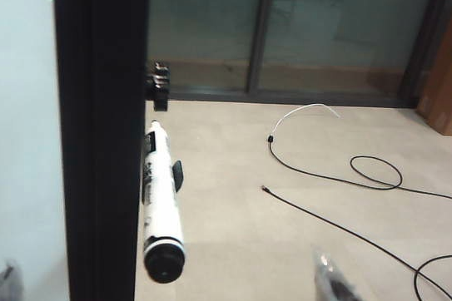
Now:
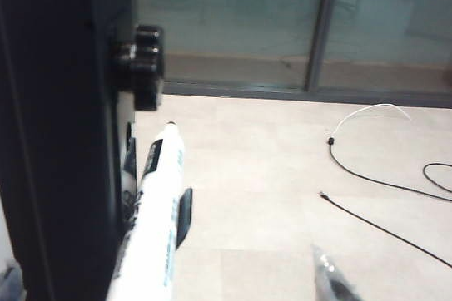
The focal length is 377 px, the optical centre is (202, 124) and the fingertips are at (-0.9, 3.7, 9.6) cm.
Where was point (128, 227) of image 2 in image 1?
[148, 181]
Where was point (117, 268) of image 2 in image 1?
[147, 200]
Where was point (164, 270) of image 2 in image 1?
[173, 200]
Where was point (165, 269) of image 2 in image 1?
[173, 200]
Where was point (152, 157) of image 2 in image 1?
[150, 143]
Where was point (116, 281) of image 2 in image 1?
[150, 205]
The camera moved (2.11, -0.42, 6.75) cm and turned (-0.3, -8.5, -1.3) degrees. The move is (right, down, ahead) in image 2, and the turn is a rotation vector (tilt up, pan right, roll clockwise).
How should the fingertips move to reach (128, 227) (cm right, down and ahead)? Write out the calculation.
In image 1: (148, 181)
Lens distortion: small
Without the rotation = (148, 181) rotated by (0.3, 8.5, 1.3) degrees = (203, 178)
Parallax in x = 203 - 128 = 75 px
Pixels from centre = 203 - 202 = 1 px
Depth = (focal length * move right - pixels from centre * move ahead) / parallax = (377 * 2.11 - 1 * 6.75) / 75 = (795.47 - 6.75) / 75 = 788.72 / 75 = 10.5 cm
Right of the camera = (x - centre x) * depth / focal length = (128 - 202) * 10.5 / 377 = -2.1 cm
Down from the camera = (y - centre y) * depth / focal length = (227 - 124) * 10.5 / 377 = 2.9 cm
From the fingertips = (right, down, depth) - fingertips = (-2.1, 2.9, 10.5) - (-0.9, 3.7, 9.6) = (-1.2, -0.8, 0.9) cm
Between the fingers? maybe
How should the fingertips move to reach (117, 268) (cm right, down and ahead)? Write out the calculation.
In image 1: (147, 200)
Lens distortion: small
Without the rotation = (147, 200) rotated by (0.3, 8.5, 1.3) degrees = (202, 197)
Parallax in x = 202 - 117 = 85 px
Pixels from centre = 202 - 202 = 0 px
Depth = (focal length * move right - pixels from centre * move ahead) / parallax = (377 * 2.11 - 0 * 6.75) / 85 = (795.47 - 0) / 85 = 795.47 / 85 = 9.4 cm
Right of the camera = (x - centre x) * depth / focal length = (117 - 202) * 9.4 / 377 = -2.1 cm
Down from the camera = (y - centre y) * depth / focal length = (268 - 124) * 9.4 / 377 = 3.6 cm
From the fingertips = (right, down, depth) - fingertips = (-2.1, 3.6, 9.4) - (-0.9, 3.7, 9.6) = (-1.2, -0.1, -0.2) cm
Between the fingers? yes
